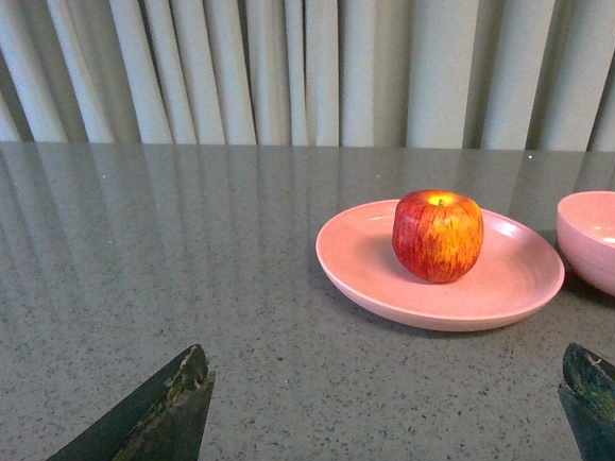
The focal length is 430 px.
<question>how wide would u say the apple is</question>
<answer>6.6 cm</answer>
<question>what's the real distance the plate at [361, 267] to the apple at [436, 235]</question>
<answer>7.9 cm</answer>
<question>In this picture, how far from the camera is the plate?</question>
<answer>35.1 cm</answer>
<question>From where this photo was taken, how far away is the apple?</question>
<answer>29.3 cm</answer>
